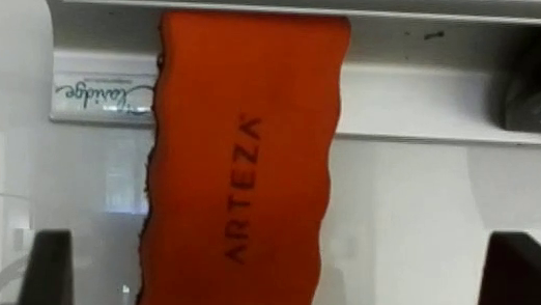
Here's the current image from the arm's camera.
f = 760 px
### I'd like to know the distance between the spot at (215,169) and the spot at (0,231).
(A) 5.7 cm (B) 9.7 cm
B

### At what distance from the camera does the spot at (0,231) appear?
(A) 27.2 cm (B) 13.1 cm (C) 56.5 cm
A

### Guess how far the spot at (248,256) is from the lens.
(A) 42.6 cm (B) 77.2 cm (C) 23.5 cm
C

### Estimate depth: the spot at (180,27).
(A) 53.9 cm (B) 34.9 cm (C) 22.6 cm
C

### For the spot at (346,185) and the spot at (322,11), how much farther from the camera is the first?
(A) 2.0 cm (B) 6.3 cm (C) 3.6 cm
B

### How far are the spot at (180,27) and the spot at (346,185) from each other?
(A) 1.2 cm (B) 9.9 cm (C) 4.8 cm (D) 2.4 cm
B

